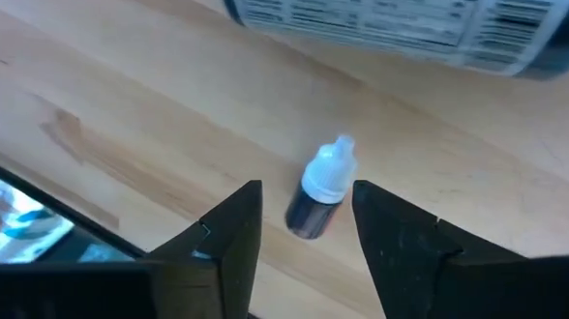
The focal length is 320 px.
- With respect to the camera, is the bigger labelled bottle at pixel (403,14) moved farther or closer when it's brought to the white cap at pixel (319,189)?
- Farther
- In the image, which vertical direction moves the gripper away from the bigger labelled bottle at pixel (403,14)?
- Down
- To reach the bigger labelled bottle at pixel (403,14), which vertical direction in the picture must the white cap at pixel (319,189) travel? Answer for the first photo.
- Up
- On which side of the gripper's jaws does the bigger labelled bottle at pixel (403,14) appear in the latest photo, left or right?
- Right
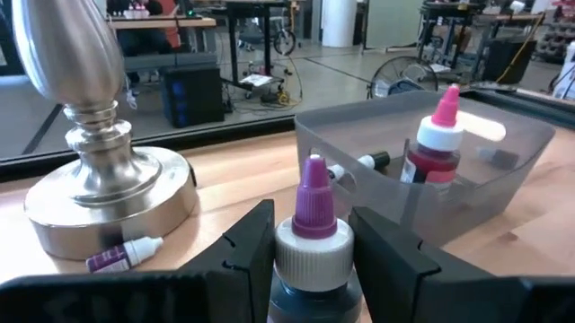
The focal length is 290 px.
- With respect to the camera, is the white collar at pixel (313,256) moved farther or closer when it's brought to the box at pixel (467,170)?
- Farther
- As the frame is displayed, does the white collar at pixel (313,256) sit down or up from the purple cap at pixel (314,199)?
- Down
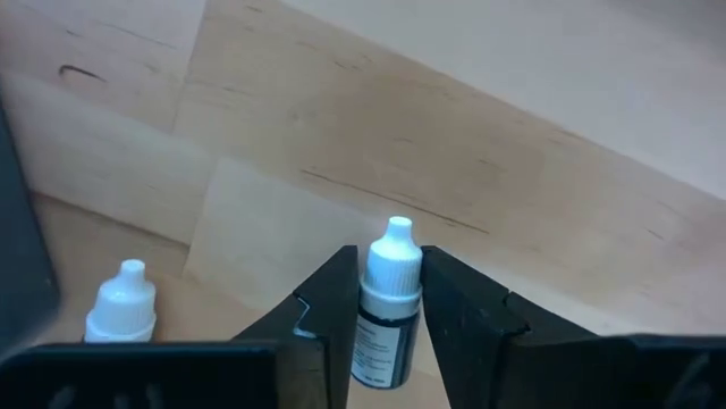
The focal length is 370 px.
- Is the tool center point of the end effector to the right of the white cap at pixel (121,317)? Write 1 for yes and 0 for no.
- 1
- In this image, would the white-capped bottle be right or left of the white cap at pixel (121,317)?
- Right
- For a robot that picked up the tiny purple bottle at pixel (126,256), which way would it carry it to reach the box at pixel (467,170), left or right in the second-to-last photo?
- Right
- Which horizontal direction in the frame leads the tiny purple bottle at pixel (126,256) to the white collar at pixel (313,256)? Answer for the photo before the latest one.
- Right
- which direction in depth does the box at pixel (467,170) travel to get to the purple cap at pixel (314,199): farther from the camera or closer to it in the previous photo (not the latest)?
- Closer
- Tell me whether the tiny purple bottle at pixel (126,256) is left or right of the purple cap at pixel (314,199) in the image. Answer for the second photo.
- Left
